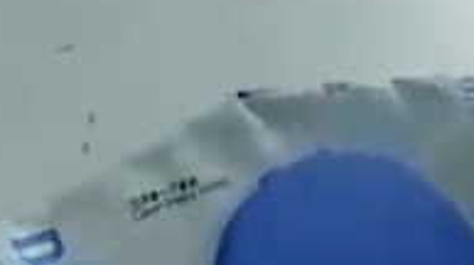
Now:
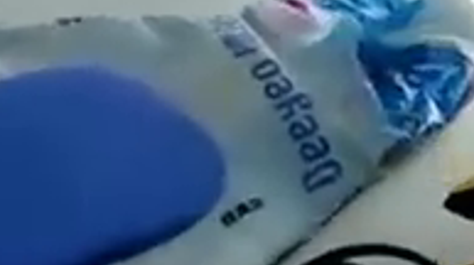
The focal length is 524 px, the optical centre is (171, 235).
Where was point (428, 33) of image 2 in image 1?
out of view
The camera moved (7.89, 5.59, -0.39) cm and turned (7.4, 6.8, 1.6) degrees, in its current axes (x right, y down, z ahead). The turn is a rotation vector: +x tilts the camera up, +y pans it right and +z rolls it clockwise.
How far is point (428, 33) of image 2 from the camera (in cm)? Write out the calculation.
In image 1: out of view, so can't triangulate
Estimated depth ≈ 22.3 cm
